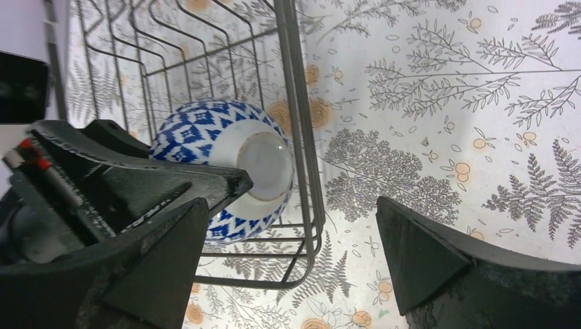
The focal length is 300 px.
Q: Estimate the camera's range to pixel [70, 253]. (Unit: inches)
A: 3.1 inches
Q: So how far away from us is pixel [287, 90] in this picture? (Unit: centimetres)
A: 30.5 centimetres
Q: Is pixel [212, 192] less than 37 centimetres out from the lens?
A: yep
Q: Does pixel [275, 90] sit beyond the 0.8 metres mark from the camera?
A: nope
